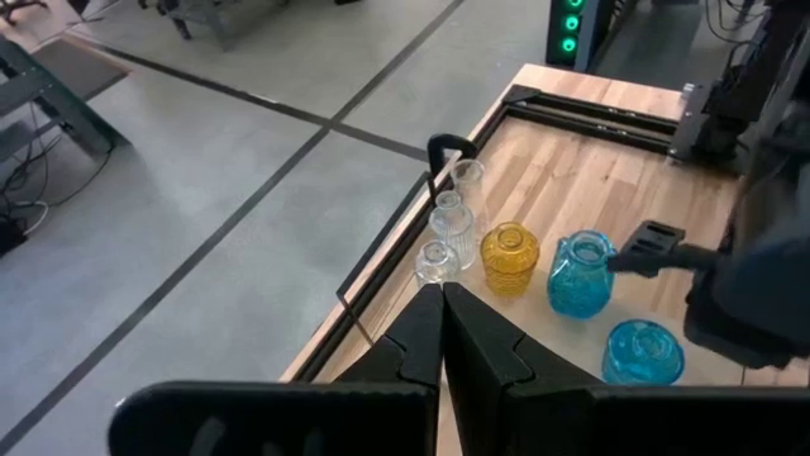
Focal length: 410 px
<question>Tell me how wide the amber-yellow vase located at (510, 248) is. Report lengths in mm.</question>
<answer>Something like 65 millimeters.</answer>
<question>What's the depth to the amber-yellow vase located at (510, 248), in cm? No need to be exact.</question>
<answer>It's about 49 centimeters away.</answer>
